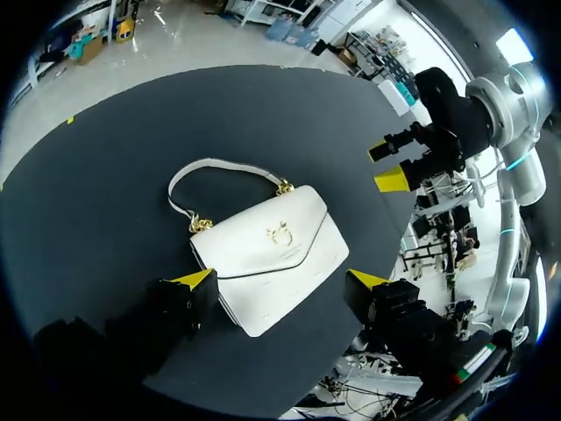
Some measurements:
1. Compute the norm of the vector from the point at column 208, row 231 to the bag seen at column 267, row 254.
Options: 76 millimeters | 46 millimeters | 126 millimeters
76 millimeters
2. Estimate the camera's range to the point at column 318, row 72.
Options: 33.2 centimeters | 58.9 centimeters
58.9 centimeters
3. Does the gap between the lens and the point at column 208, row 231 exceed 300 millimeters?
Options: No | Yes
No
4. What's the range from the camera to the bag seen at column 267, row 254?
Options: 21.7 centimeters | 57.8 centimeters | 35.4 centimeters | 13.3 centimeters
21.7 centimeters
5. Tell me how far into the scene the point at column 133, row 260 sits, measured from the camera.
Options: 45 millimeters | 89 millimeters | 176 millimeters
176 millimeters
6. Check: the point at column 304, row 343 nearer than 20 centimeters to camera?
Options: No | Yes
No
